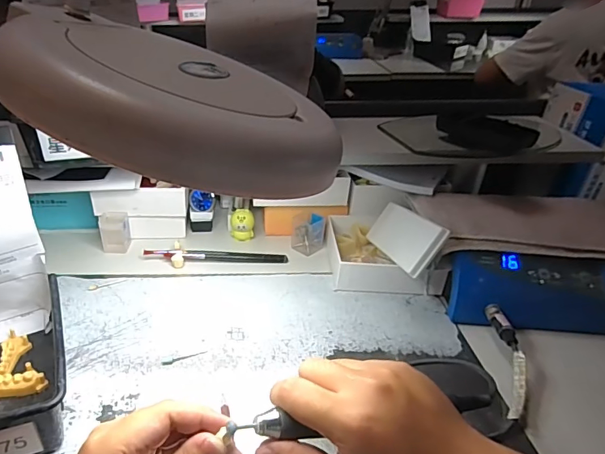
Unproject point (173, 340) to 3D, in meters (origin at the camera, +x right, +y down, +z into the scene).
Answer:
(-0.139, 0.122, 0.453)

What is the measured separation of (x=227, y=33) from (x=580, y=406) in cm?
57.5

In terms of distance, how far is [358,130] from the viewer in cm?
67.3

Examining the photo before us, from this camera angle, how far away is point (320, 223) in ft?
2.071

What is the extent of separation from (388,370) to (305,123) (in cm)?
16.1

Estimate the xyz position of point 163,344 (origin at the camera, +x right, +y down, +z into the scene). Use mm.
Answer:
(-148, 125, 448)

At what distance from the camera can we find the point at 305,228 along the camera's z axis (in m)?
0.618

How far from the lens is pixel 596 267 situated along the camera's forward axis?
0.528 m

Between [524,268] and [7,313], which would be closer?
[7,313]

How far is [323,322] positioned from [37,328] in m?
0.312

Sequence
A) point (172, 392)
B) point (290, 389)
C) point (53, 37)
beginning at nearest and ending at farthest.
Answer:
point (53, 37) → point (290, 389) → point (172, 392)

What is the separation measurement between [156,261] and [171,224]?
0.073 m

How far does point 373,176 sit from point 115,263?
0.372m

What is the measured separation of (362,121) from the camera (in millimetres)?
688

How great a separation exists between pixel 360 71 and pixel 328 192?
129.6 centimetres

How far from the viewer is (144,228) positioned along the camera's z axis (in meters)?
0.611

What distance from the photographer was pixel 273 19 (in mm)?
607

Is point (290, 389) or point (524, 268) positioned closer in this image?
point (290, 389)

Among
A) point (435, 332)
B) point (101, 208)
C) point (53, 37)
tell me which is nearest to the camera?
point (53, 37)

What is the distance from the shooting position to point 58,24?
0.819 ft

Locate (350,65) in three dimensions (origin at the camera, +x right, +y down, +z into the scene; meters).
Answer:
(0.176, -0.636, 1.831)

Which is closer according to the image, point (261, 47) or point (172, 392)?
point (172, 392)

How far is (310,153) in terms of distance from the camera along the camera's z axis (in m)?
0.265
